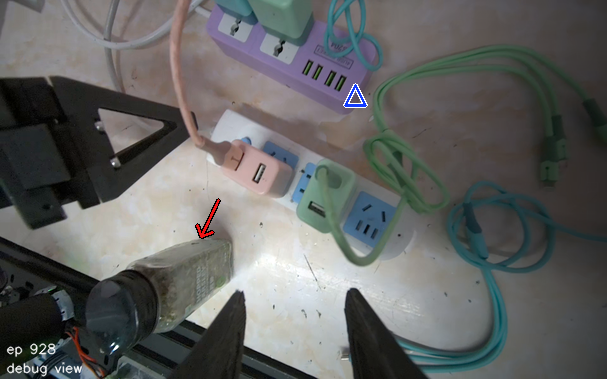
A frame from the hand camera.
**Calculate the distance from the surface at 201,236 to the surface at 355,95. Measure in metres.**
0.205 meters

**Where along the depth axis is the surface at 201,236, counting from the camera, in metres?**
0.235 meters

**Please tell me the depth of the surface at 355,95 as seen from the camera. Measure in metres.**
0.172 meters

